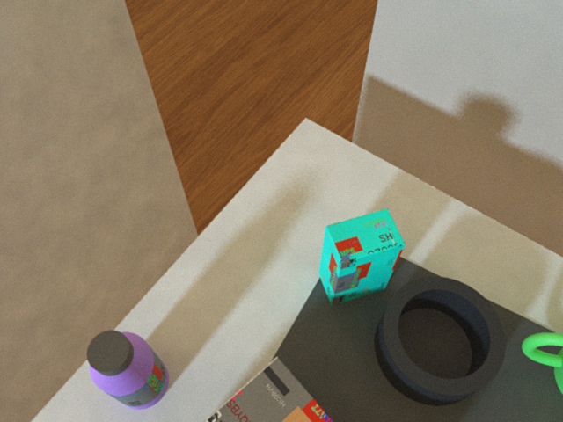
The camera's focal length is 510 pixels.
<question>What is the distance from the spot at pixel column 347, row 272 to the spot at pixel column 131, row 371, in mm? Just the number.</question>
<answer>185</answer>
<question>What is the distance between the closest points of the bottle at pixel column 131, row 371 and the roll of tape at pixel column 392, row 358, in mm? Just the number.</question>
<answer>187</answer>
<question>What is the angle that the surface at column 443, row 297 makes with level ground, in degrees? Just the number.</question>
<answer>90</answer>
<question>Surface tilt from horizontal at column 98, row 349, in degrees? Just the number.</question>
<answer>0</answer>
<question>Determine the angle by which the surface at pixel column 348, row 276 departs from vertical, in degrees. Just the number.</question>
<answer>0</answer>
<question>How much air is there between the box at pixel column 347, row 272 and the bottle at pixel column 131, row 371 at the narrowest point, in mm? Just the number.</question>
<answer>162</answer>
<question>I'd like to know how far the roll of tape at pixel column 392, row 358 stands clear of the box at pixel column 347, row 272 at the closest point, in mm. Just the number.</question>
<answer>17</answer>
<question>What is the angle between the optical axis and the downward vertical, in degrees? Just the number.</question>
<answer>30</answer>
